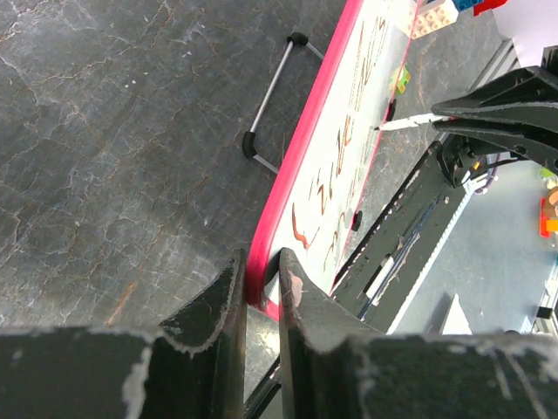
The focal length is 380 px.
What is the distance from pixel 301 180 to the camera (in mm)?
136

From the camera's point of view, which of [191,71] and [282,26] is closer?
[191,71]

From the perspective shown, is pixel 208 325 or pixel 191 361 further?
pixel 208 325

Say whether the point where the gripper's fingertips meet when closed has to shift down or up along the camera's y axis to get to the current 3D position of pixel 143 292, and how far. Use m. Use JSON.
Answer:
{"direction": "down", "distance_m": 0.049}

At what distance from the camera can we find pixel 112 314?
0.289 meters

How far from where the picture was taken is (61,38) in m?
0.270

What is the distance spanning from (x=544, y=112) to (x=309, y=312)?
0.286 metres

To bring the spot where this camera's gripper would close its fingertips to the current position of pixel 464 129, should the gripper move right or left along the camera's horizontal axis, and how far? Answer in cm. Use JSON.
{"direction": "right", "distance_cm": 17.0}

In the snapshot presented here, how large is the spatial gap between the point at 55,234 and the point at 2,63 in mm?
122

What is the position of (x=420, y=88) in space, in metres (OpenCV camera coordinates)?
(0.211, -0.180, 0.568)

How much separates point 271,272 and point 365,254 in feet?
1.212

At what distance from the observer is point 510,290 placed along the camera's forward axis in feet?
2.471

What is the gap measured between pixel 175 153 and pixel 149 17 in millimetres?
114

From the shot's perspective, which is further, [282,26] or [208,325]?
[282,26]

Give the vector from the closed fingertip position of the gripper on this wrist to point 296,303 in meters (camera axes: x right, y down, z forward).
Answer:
(0.011, 0.004, -0.057)

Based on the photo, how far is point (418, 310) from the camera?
1.801 ft

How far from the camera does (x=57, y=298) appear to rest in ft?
0.873

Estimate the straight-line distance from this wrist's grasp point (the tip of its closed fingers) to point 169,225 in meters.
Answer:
0.192

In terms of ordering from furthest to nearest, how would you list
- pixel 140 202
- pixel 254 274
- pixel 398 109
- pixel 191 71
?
pixel 398 109 → pixel 191 71 → pixel 140 202 → pixel 254 274

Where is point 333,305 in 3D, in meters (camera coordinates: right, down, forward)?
(0.013, 0.023, 0.091)

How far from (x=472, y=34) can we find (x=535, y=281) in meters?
0.543

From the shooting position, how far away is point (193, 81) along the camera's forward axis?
1.099ft

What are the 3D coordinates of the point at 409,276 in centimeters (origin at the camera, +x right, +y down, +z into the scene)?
(18.3, 9.4, 53.6)

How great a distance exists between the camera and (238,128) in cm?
36.5

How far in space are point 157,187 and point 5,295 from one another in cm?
13.1

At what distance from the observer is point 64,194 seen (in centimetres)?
27.0

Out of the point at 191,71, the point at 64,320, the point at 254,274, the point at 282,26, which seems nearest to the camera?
the point at 254,274
